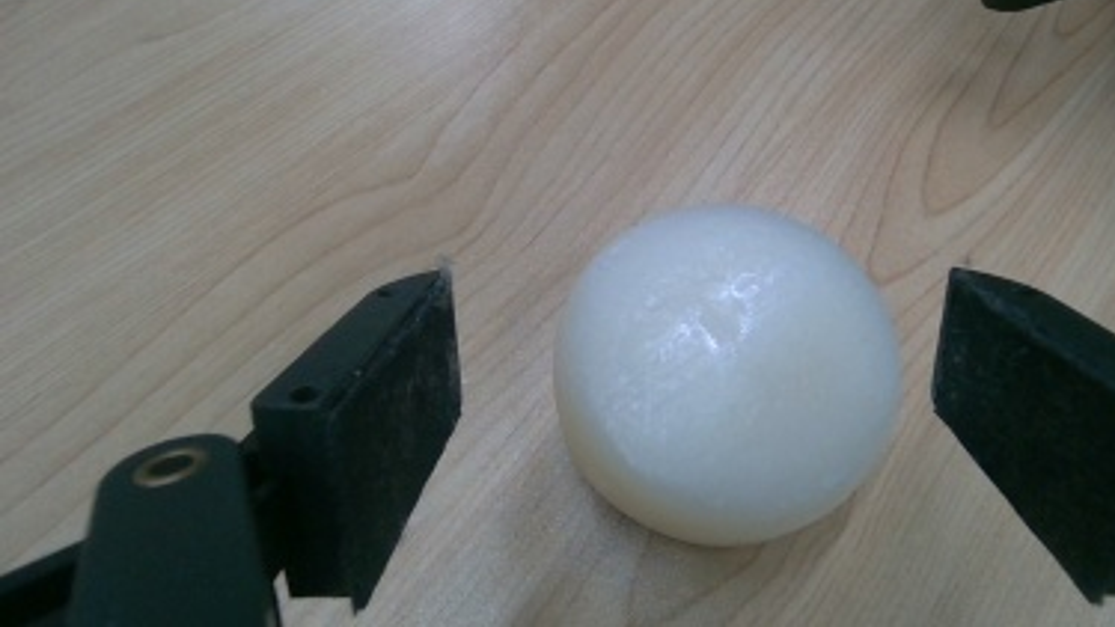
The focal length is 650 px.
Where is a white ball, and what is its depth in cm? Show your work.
Location: (729, 366)
Opposite edges: (557, 375), (899, 375)
Apparent span = 899 - 557 = 342 px
Actual span ≈ 6.2 cm
Distance = focal length * actual span / apparent span = 650 * 6.2 / 342 = 11.8 cm
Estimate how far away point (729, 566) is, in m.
0.132
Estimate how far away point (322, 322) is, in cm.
15.9
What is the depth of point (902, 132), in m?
0.186
